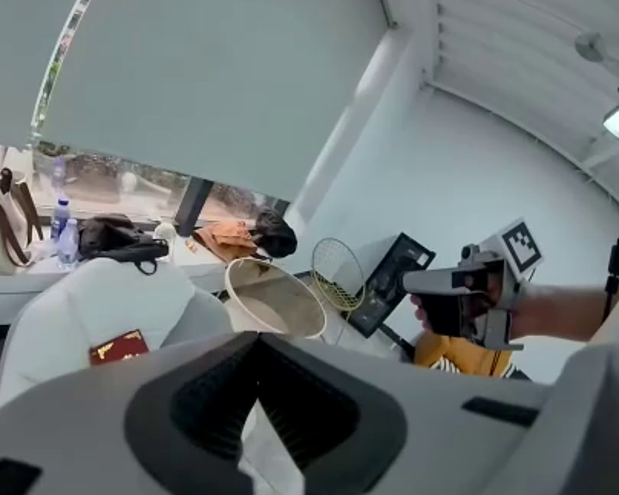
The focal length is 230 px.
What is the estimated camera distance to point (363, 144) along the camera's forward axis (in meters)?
1.885

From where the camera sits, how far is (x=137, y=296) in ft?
2.086

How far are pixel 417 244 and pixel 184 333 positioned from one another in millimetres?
2067

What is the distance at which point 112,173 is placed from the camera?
0.981 meters

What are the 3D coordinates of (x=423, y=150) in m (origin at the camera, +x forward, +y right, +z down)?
(2.439, 1.318, -1.042)

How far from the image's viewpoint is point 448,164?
2366mm

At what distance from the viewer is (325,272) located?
2.897 meters

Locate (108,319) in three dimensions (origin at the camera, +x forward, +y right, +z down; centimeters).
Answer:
(54.2, -60.7, 24.7)

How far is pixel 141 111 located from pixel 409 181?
2.586 meters

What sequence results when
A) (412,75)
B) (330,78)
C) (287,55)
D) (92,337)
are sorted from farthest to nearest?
(412,75) > (330,78) > (287,55) > (92,337)

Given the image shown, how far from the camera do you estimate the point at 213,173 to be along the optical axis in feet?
3.567

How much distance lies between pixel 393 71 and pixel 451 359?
2474 millimetres

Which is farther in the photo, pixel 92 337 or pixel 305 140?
pixel 305 140

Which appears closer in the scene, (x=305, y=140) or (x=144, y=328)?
(x=144, y=328)

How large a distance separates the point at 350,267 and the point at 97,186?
101.23 inches

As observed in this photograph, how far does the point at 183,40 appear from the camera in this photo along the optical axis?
563 mm

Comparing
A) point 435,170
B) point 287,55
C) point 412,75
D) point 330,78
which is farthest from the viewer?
point 435,170

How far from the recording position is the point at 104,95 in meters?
0.477

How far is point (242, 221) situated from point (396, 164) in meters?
1.910

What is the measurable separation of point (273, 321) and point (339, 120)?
160.0 centimetres

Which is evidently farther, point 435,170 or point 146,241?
point 435,170

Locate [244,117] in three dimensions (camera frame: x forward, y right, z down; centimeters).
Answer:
(102.4, -30.8, -65.9)

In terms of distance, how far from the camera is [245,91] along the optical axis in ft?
3.053
